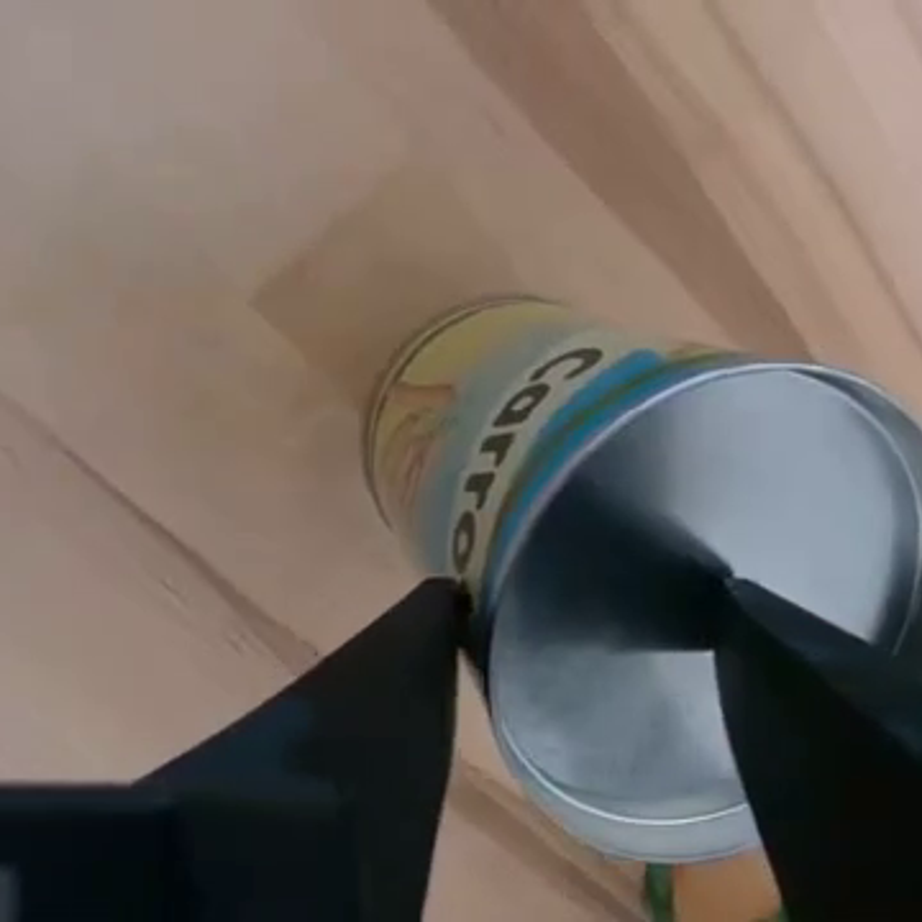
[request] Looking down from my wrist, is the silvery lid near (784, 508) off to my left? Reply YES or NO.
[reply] NO
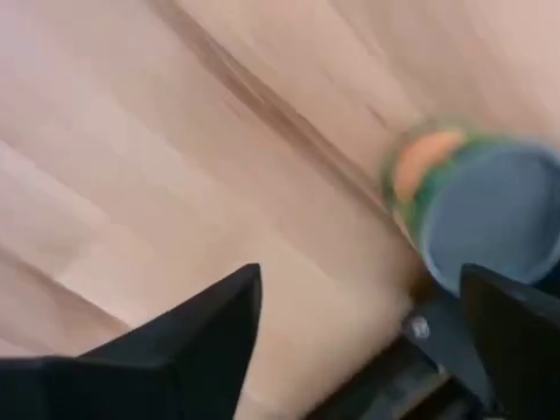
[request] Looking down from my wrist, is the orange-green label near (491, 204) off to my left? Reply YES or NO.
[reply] NO
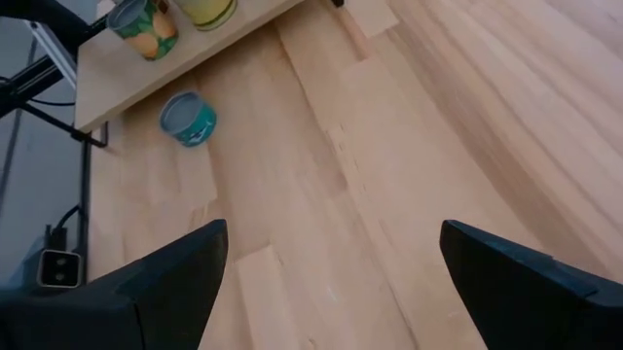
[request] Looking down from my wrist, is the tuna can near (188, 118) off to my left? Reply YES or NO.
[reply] YES
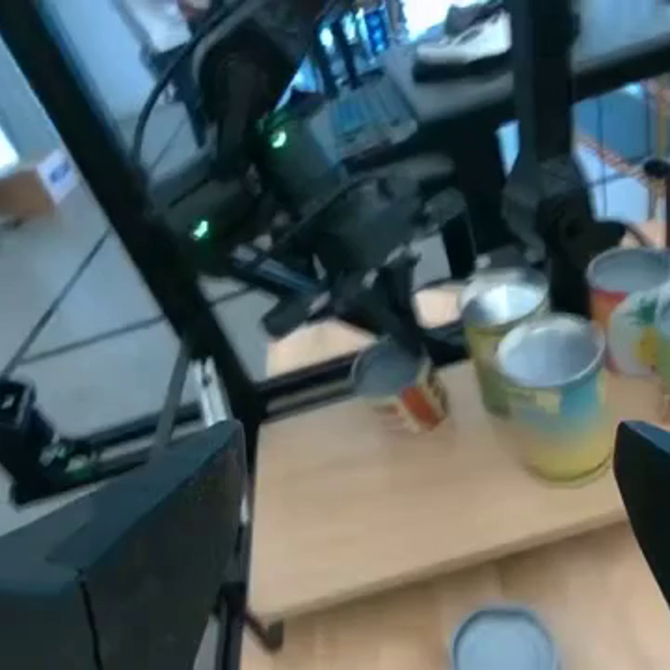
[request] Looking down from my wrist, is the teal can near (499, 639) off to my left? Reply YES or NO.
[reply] NO
